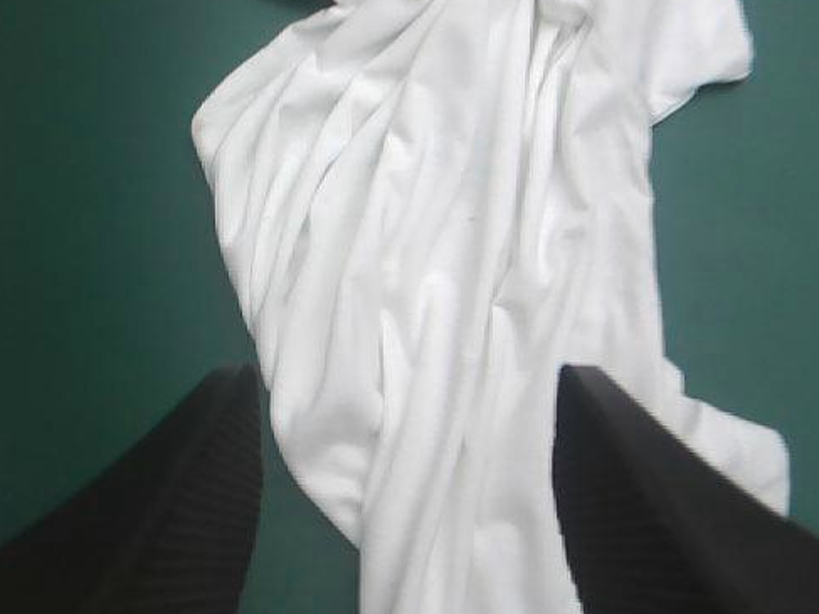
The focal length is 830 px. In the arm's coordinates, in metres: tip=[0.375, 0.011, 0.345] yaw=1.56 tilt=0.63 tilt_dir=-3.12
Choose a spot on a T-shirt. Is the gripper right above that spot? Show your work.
T-shirt: at (478, 179)
Where the gripper would land: (406, 431)
Gap right in the image ≈ 0.033 m
Gap up in the image ≈ 0.117 m
Image right, in the arm's axes = (cos(yaw), sin(yaw)) = (cos(1.56), sin(1.56)) = (0.011, 1.000)
Image up, in the arm's axes = (-sin(yaw), cos(yaw)) = (-1.000, 0.011)
Move = gap right * image right + gap up * image up = 0.033 * (0.011, 1.000) + 0.117 * (-1.000, 0.011) = (-0.117, 0.034) m
Target = tip + move = (0.375, 0.011) + (-0.117, 0.034) = (0.258, 0.045) m
Distance to move = sqrt((-0.117)^2 + 0.034^2) = 0.122 m
Lined up (within 0.02 m)? 0.122 >= 0.02, so no
